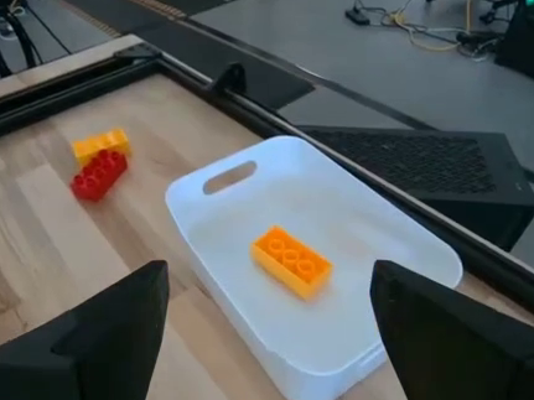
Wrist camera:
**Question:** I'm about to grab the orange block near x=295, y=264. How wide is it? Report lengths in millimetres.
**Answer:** 36

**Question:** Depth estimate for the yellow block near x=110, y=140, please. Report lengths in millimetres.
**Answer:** 484

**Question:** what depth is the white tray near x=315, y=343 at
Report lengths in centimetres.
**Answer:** 30.7

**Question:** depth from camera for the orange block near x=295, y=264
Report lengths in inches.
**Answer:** 13.2

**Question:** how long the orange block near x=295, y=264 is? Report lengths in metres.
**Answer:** 0.068

